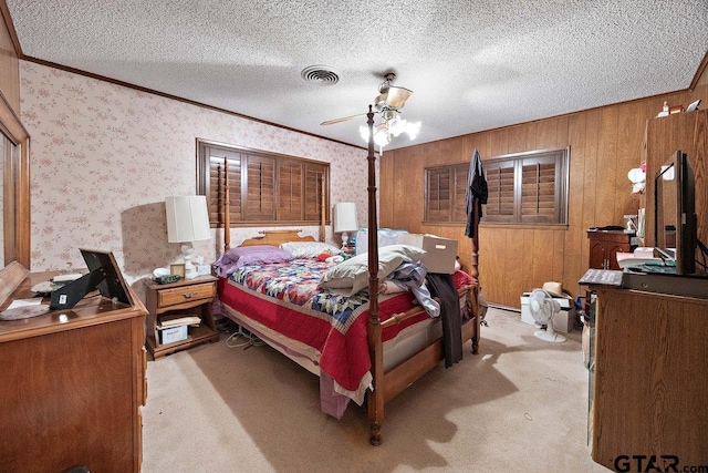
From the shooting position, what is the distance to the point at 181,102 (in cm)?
325

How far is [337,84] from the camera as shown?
2.89 meters

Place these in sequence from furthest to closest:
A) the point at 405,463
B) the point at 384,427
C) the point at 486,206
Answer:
the point at 486,206, the point at 384,427, the point at 405,463

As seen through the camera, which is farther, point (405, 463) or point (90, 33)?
point (90, 33)

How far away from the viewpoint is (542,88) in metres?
2.95

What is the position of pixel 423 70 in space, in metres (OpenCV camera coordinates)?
(0.60, -1.43, 2.58)

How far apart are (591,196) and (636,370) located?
2.86 metres

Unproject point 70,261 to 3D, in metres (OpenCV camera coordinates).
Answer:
(-2.50, 0.22, 2.64)

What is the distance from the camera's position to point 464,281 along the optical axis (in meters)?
2.75

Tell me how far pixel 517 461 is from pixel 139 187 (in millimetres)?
3745

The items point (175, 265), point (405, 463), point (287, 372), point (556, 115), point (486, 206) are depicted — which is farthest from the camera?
point (486, 206)

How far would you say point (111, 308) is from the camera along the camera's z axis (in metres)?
1.20

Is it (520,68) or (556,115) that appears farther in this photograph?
(556,115)

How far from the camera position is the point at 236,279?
3014mm

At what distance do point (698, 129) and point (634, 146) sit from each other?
1.54m

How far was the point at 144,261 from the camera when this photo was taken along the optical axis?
10.1 ft

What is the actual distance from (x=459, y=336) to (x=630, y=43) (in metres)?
2.52

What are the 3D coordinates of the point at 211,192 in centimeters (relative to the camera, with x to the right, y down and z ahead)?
(-169, -53, 356)

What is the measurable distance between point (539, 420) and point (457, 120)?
332 centimetres

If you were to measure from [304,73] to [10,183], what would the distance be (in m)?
2.31

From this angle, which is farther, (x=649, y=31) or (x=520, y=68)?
(x=520, y=68)

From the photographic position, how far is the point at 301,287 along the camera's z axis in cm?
226

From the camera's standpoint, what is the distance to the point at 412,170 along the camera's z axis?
5.21 meters
